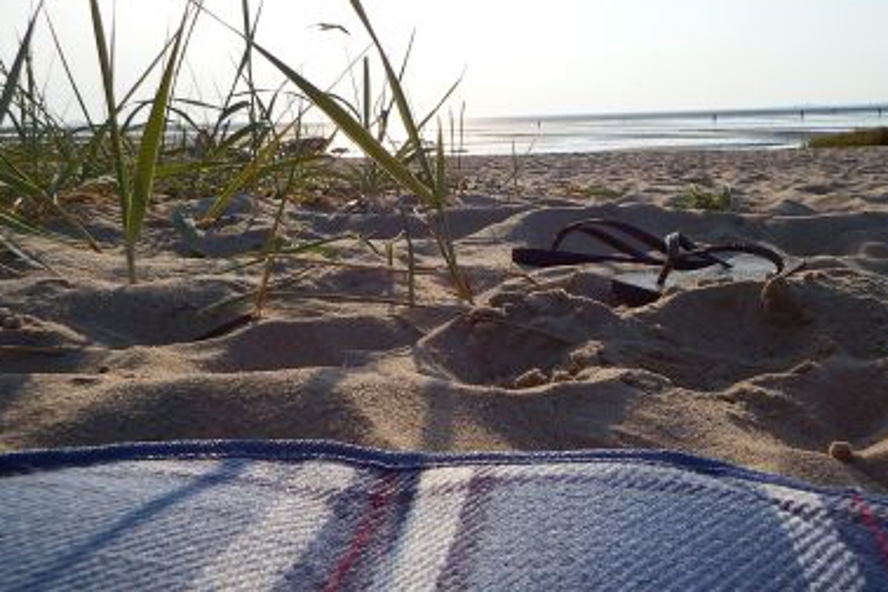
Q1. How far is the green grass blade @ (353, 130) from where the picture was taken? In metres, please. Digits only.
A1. 1.23

